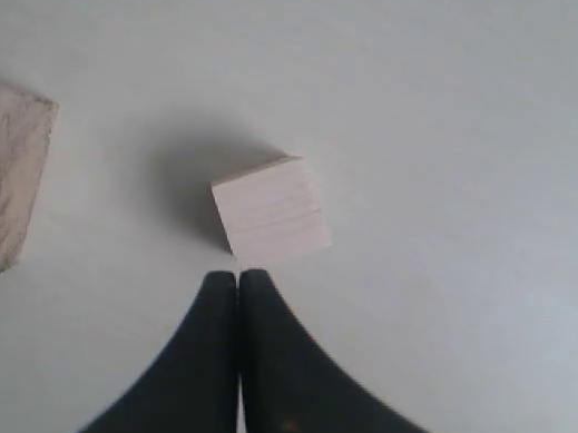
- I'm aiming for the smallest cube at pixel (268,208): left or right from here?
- That's right.
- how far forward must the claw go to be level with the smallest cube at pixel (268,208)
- The smallest cube at pixel (268,208) is 100mm ahead.
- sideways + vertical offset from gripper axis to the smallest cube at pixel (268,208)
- Move the gripper 16mm right and 23mm down.
